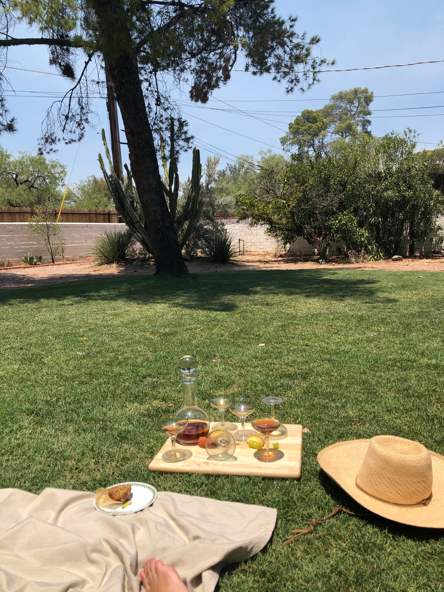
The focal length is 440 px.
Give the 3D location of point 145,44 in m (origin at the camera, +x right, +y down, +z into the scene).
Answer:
(-1.52, -5.01, 8.82)

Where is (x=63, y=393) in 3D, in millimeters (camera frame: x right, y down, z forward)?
(-1297, 795, 3615)

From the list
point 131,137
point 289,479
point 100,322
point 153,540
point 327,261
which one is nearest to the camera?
point 153,540

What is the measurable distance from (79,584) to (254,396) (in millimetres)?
2056

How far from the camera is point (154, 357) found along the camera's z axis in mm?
4391

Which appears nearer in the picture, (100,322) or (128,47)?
(100,322)

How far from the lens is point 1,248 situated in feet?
46.6

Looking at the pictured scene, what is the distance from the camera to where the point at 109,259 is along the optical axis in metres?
14.1

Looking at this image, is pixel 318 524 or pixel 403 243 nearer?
pixel 318 524

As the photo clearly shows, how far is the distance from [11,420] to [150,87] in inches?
411

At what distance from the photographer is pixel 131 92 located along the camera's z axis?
9.69 metres

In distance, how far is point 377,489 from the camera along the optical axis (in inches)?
80.9

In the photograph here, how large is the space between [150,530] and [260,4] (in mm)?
10834

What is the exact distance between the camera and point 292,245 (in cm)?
1705

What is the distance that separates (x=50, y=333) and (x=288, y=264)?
390 inches

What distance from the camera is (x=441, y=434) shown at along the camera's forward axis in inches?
111

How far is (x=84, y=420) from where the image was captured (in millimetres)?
3148

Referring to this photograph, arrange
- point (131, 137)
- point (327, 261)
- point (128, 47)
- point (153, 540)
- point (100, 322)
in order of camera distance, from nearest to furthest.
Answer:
1. point (153, 540)
2. point (100, 322)
3. point (128, 47)
4. point (131, 137)
5. point (327, 261)

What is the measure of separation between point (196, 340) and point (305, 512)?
117 inches

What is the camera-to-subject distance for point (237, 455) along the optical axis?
2621 millimetres

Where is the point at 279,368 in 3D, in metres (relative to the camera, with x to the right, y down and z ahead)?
(0.52, 0.66, 4.05)

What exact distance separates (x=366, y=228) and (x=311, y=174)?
9.23 ft
